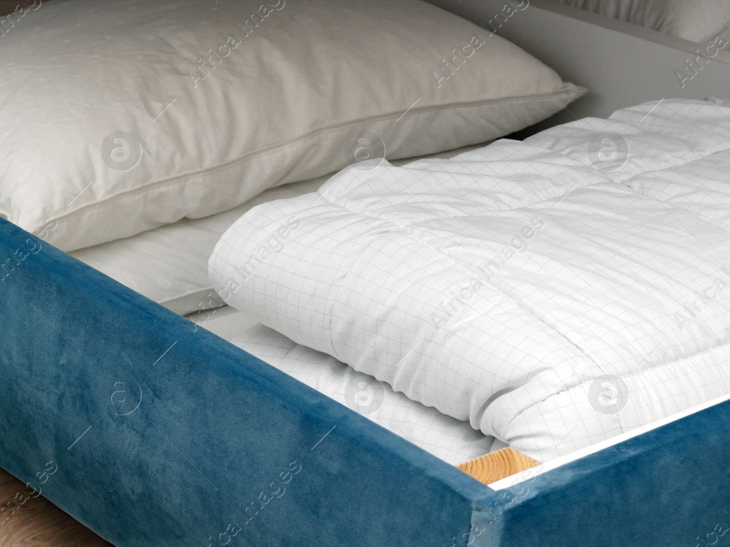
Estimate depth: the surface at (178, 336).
It's 118cm away.
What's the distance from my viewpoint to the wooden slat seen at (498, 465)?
About 110cm.
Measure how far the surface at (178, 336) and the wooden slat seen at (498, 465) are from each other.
About 29cm.
